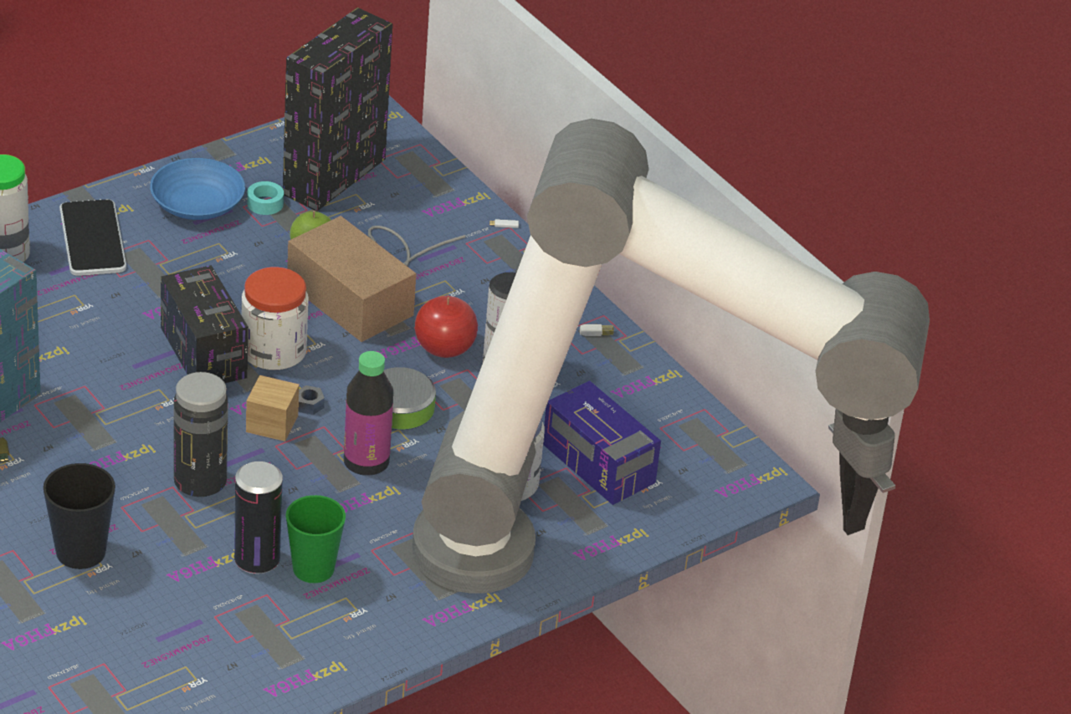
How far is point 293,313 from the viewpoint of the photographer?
12.662ft

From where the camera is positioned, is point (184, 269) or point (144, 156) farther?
point (144, 156)

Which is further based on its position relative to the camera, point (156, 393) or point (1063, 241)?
point (1063, 241)

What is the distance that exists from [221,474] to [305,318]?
26.9 centimetres

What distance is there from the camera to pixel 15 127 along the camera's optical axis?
17.608ft

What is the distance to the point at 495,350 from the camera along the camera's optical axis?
3.46 meters

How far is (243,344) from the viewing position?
385.8 cm

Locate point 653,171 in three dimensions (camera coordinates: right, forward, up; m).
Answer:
(0.152, 4.046, 0.237)

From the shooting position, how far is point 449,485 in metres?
3.55

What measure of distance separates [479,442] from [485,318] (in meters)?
0.51

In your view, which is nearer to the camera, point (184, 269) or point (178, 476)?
point (178, 476)

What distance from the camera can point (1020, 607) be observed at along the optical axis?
183.02 inches

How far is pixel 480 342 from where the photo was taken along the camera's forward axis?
3.98 meters

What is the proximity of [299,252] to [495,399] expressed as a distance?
59.7cm

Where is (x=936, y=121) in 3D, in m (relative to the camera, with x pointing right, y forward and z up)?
(0.709, 5.581, 0.416)

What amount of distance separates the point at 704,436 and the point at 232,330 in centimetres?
59.1

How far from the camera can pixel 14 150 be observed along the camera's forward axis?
5318mm
